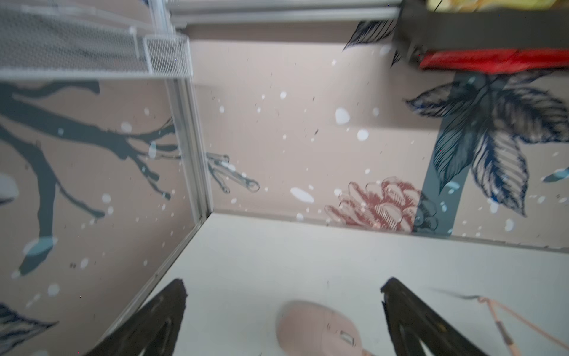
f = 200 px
Prompt: How far is the spot at (313, 61) from me, looking through this camera in centimetres?
Response: Close to 40.0 cm.

Prompt: Find the depth of the pink mouse at (320, 329). [centimetres]
Response: About 25.5 cm from the camera.

Prompt: How distant is the spot at (118, 293) from the pink mouse at (320, 329) in centimetres?
Response: Around 34.2 cm, point to point.

Prompt: Estimate how far the spot at (199, 263) lies from the spot at (359, 22) in the physical scene. [centimetres]
Response: It's about 51.5 cm.

Prompt: How far back from the lens is the spot at (172, 112) in centimetres?
Response: It's about 43.7 cm away.

Prompt: distance from the spot at (172, 112) to the spot at (271, 244) in centimetres?
Response: Best guess: 34.4 cm.

Prompt: How far is the spot at (199, 263) from me, looking through this camera in centimetres?
Response: 38.5 cm from the camera.

